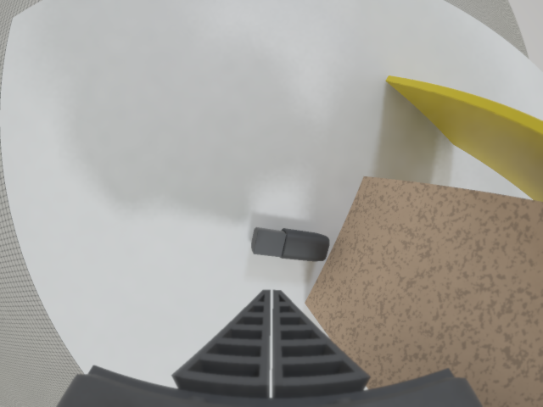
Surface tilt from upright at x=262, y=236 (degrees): 89
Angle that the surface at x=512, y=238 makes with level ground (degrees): 90
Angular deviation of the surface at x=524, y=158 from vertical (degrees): 25
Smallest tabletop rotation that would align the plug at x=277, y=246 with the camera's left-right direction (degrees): 12
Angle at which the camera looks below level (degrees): 74
